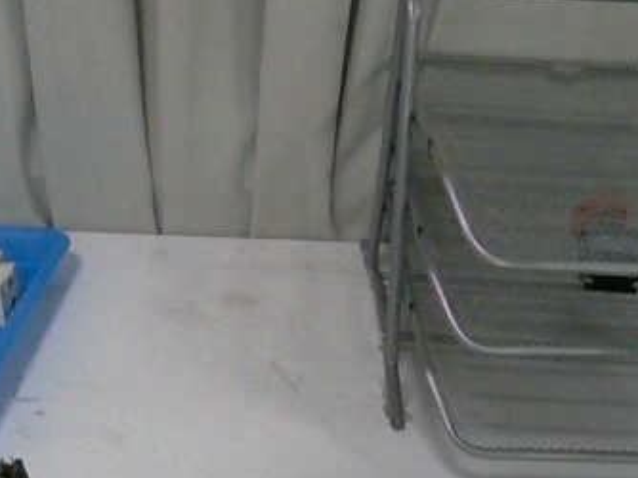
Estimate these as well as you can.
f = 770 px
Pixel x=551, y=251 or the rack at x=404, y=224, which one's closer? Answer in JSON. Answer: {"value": "pixel x=551, y=251"}
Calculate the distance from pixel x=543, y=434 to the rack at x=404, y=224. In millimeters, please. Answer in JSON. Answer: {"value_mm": 168}
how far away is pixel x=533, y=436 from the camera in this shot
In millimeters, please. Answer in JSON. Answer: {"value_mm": 506}
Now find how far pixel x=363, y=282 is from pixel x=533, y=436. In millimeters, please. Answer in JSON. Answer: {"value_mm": 228}
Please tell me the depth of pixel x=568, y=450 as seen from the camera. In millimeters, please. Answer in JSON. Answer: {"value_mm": 478}
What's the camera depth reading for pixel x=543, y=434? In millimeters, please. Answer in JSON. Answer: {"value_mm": 507}
